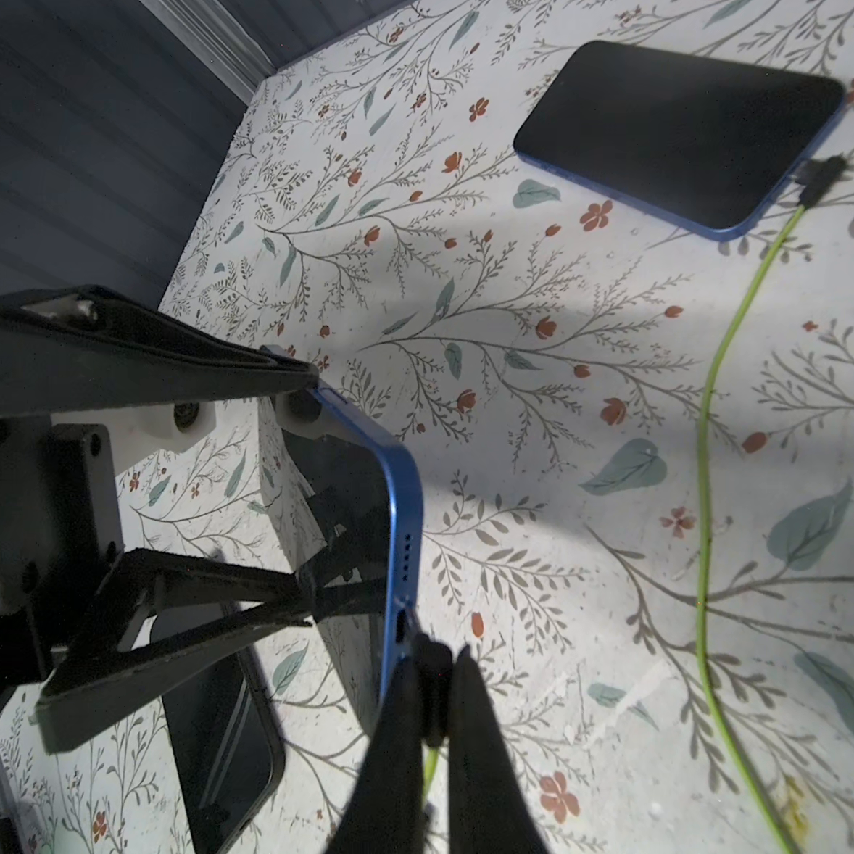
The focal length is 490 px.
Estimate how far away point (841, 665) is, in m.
0.14
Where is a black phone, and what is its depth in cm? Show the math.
Position in the image: (678, 133)
Edge pixels: (643, 210), (705, 58)
Size in the image = √((705 − 643)² + (210 − 58)²) = 164 px
Actual size ≈ 7.8 cm
Distance from the camera = focal length × actual size ÷ size in the image = 490 × 7.8 ÷ 164 = 23.3 cm
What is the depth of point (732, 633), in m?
0.16
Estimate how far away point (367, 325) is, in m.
0.33
